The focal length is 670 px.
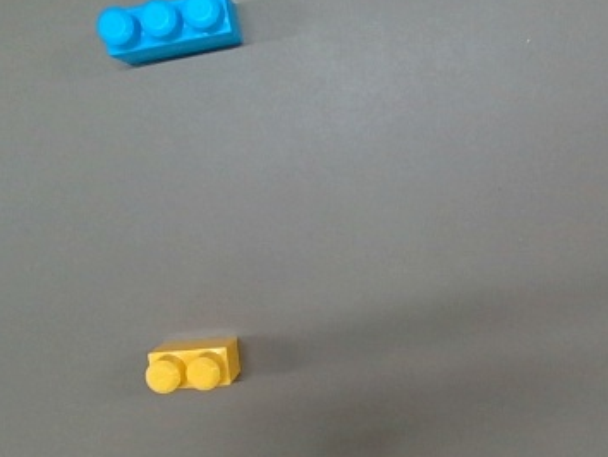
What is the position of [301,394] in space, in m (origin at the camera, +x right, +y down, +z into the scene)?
(-0.001, 0.140, 0.560)

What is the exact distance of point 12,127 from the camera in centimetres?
57.1

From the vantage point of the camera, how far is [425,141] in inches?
20.94

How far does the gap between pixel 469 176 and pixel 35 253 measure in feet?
1.19

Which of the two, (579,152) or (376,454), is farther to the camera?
(376,454)

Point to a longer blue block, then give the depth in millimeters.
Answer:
[170, 26], 502 millimeters

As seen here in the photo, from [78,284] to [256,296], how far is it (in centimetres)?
14.9

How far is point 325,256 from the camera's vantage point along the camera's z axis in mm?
549

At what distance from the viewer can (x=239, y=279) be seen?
0.56 m

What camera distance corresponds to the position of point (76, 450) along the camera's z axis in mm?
587

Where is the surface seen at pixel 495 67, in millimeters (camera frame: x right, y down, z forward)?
(152, -128, 521)

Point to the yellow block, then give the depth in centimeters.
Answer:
[194, 366], 51.6 centimeters

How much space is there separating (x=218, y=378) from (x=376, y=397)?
0.13 meters

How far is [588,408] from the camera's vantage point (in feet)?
1.74

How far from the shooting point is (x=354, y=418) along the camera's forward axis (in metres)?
0.56

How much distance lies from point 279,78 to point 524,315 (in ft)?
0.91

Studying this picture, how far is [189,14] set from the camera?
1.640 feet

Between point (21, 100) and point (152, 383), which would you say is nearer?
point (152, 383)

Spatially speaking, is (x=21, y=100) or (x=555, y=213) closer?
(x=555, y=213)
